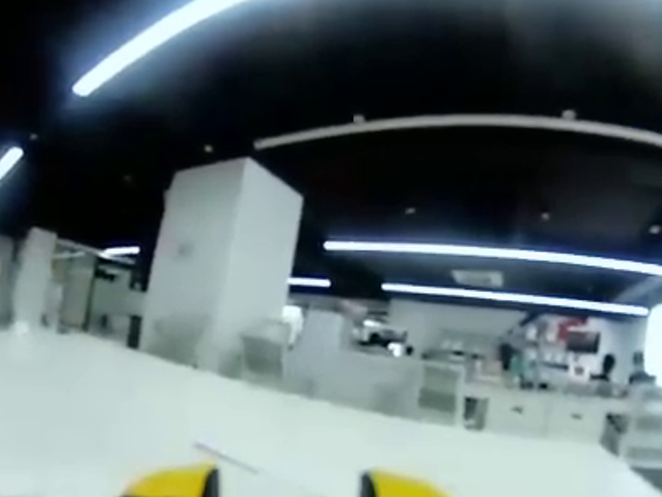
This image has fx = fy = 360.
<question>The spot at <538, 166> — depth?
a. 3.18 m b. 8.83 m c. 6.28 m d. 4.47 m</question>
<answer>a.</answer>
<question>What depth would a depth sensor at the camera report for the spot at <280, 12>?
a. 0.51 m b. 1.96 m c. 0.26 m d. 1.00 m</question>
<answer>b.</answer>
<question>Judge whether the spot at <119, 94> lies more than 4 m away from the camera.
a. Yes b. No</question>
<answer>b.</answer>
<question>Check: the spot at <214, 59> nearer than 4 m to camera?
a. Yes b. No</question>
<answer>a.</answer>
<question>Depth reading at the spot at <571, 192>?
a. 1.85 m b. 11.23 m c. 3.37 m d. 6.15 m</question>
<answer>c.</answer>
